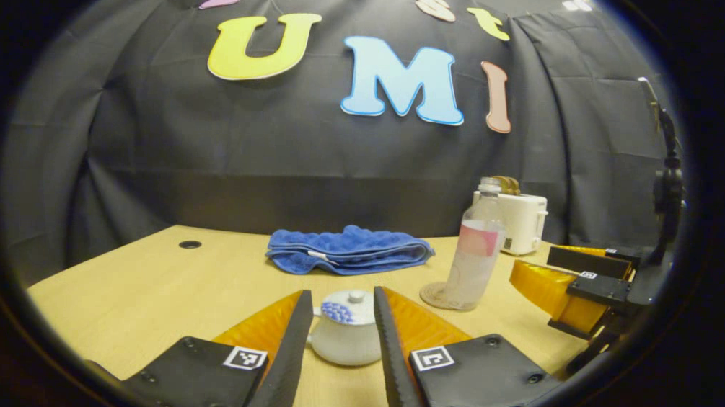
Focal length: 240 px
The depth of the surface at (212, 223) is 54.9 cm.
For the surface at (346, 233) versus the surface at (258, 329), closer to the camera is the surface at (258, 329).
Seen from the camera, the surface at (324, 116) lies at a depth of 56.0 cm.
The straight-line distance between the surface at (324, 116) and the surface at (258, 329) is 57.9 cm.
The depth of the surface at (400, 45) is 56.4 cm.
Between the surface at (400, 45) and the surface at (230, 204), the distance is 75.6 cm.
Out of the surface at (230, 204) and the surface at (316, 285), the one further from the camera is the surface at (230, 204).
